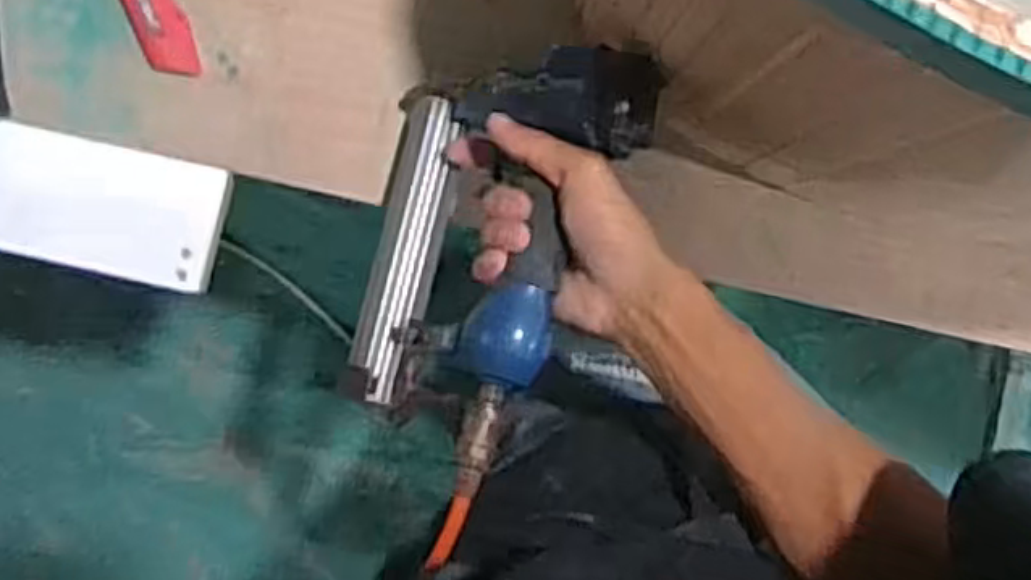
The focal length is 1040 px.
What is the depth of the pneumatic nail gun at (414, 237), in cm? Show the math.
Opposite edges: (641, 49), (344, 386)
Actual size: about 27.2 cm
Size in pixels = sqrt((641 - 344)^2 + (386 - 49)^2) = 449 px
Depth = focal length * actual size / size in pixels = 1040 * 27.2 / 449 = 63.0 cm
